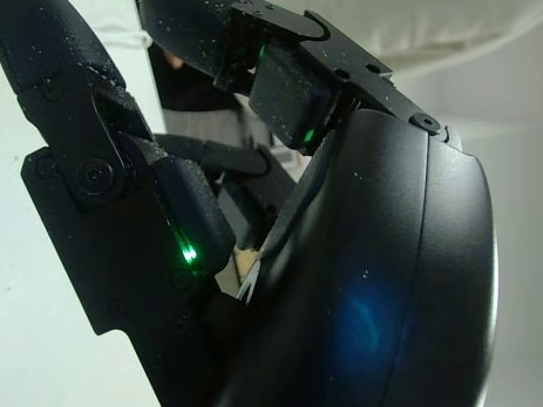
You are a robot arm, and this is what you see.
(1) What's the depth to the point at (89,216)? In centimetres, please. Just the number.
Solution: 6.9
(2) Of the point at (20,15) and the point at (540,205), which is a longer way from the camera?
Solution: point at (540,205)
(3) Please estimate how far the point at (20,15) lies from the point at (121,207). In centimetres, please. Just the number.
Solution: 4.5
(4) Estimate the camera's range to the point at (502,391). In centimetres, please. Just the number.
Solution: 268.1
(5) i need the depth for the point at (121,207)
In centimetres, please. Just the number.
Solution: 6.9
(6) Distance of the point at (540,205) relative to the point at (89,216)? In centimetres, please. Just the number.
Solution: 293.5
